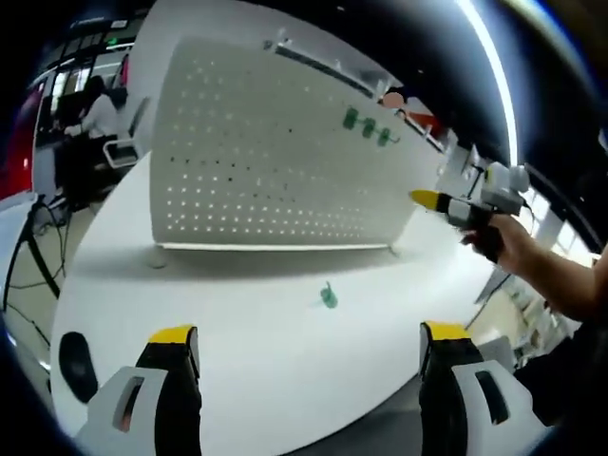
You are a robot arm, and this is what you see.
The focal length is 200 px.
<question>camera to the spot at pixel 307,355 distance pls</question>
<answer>26.8 cm</answer>
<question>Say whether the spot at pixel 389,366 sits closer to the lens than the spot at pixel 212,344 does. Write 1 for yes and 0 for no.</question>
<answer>0</answer>
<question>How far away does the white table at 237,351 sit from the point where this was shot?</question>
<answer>23.5 cm</answer>
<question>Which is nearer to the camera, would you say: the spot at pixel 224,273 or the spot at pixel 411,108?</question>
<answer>the spot at pixel 224,273</answer>
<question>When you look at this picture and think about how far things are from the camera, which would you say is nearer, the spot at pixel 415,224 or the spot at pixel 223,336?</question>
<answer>the spot at pixel 223,336</answer>
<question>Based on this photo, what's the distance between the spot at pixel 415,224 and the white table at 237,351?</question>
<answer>113.7 cm</answer>
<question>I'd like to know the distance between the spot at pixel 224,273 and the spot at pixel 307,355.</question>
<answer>20.5 cm</answer>
